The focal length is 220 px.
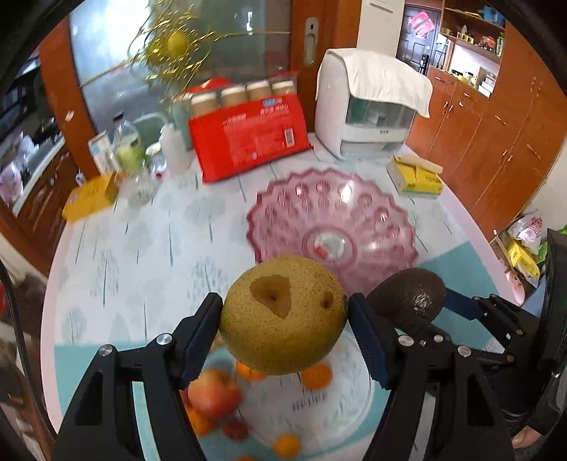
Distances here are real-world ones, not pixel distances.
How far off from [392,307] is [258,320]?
0.12 meters

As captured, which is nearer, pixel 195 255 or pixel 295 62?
pixel 195 255

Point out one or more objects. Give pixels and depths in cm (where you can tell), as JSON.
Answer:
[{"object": "white appliance", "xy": [369, 110], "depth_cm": 42.8}, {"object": "pink glass bowl", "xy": [333, 216]}, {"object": "red package", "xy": [248, 131], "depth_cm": 42.9}, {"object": "yellow-brown pear", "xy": [284, 314], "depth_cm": 9.5}, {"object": "red apple", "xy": [213, 394], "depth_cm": 19.4}, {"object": "yellow box", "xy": [415, 176], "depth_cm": 44.4}]

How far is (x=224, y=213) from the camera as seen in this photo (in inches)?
16.64

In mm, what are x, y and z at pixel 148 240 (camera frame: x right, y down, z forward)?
(-268, 1, 379)

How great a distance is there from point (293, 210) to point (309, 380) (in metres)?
0.28

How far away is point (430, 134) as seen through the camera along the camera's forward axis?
157.1 centimetres

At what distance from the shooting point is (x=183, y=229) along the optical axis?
39.7cm

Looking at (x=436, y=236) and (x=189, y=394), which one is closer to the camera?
(x=189, y=394)

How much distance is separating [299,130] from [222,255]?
358mm

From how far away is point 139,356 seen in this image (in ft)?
0.21

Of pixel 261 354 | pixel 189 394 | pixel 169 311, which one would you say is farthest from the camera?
pixel 169 311

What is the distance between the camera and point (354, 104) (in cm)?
40.1

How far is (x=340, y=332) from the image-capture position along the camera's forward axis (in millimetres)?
104

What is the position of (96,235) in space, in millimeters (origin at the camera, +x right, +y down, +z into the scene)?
(-445, -12, 382)

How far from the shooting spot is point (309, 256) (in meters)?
0.37

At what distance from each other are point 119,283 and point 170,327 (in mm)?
148

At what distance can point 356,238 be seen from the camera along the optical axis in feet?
1.28
